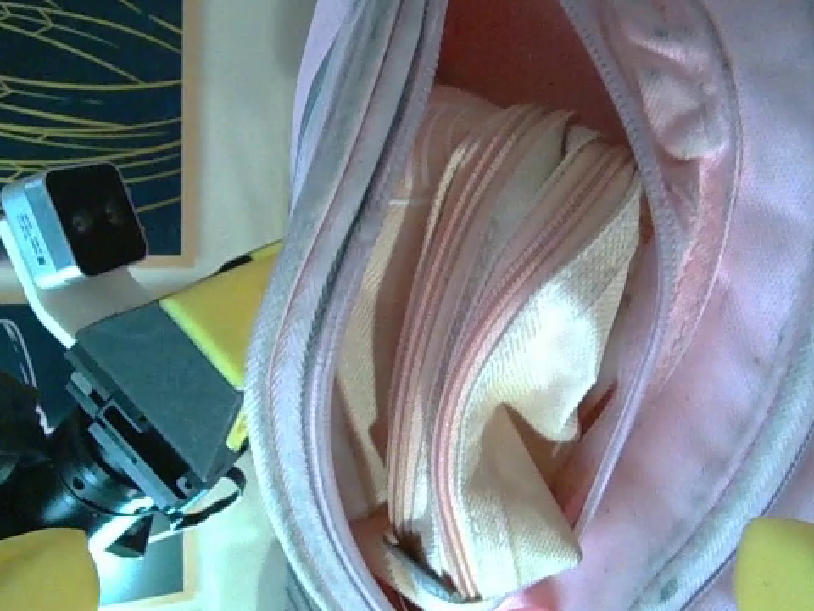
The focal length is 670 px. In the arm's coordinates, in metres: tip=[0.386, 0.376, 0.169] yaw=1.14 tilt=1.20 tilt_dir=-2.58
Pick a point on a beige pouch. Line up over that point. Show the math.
Beige pouch: pixel (506, 358)
Spot straight below the gripper: (783, 502)
Offset right in the picture ≈ -0.023 m
Offset up in the picture ≈ 0.028 m
Picture right, in the arm's axes = (cos(yaw), sin(yaw)) = (cos(1.14), sin(1.14)) = (0.418, 0.909)
Picture up, in the arm's axes = (-sin(yaw), cos(yaw)) = (-0.909, 0.418)
Move = offset right × picture right + offset up × picture up = -0.023 × (0.418, 0.909) + 0.028 × (-0.909, 0.418) = (-0.035, -0.009) m
Goal = tip + move = (0.386, 0.376) + (-0.035, -0.009) = (0.351, 0.367) m
Distance to move = √((-0.035)² + (-0.009)²) = 0.036 m
Lined up to begin with (within 0.02 m)? 0.036 ≥ 0.02, so no
